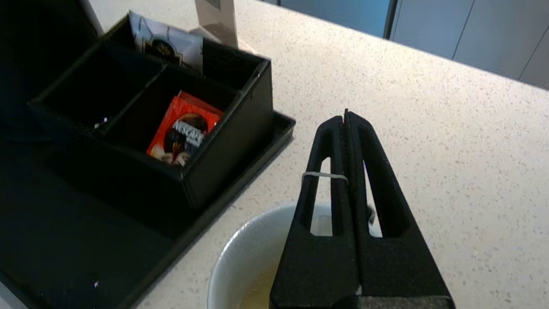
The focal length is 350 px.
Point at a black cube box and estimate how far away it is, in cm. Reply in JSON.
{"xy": [100, 109], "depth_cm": 33.5}
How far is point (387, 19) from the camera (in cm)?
149.3
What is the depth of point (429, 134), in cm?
36.6
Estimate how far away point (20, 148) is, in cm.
32.7
